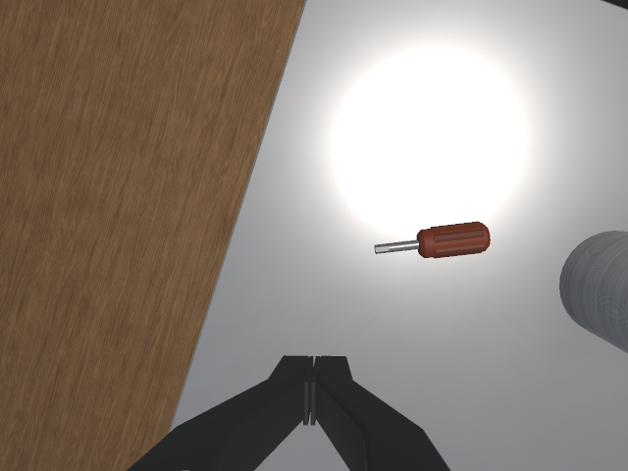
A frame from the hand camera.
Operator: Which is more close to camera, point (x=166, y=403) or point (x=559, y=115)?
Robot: Between point (x=166, y=403) and point (x=559, y=115), the one closer to the camera is point (x=559, y=115).
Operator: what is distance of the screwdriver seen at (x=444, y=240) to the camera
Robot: The distance between the lens and the screwdriver seen at (x=444, y=240) is 0.275 meters.
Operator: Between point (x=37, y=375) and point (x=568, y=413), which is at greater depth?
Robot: Out of point (x=37, y=375) and point (x=568, y=413), the one further from the camera is point (x=37, y=375).
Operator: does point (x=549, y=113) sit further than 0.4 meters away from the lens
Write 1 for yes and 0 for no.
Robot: 0
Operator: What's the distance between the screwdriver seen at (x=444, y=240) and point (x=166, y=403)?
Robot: As the crow flies, the screwdriver seen at (x=444, y=240) to point (x=166, y=403) is 1.127 meters.
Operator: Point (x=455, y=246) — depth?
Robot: The image puts point (x=455, y=246) at a depth of 0.275 meters.
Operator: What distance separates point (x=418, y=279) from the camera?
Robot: Point (x=418, y=279) lies at roughly 0.301 meters from the camera.
